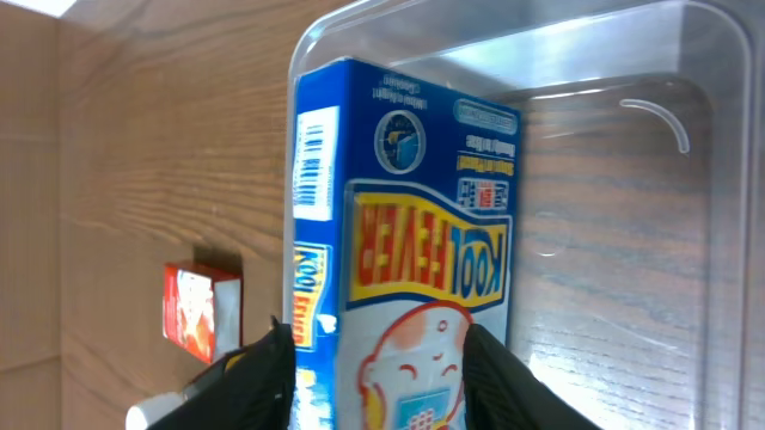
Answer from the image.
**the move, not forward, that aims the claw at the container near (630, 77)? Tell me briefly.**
Just 10.1cm right and 5.7cm up.

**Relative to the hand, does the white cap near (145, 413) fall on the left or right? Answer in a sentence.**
I'd say left.

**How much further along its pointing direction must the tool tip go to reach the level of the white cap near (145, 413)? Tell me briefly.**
Approximately 6.3cm.

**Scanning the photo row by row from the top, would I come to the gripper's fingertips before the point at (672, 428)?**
Yes.

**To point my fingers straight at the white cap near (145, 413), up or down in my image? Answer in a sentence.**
Move down in the image.

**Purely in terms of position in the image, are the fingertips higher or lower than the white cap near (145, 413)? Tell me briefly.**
In the image, the fingertips appear higher than the white cap near (145, 413).

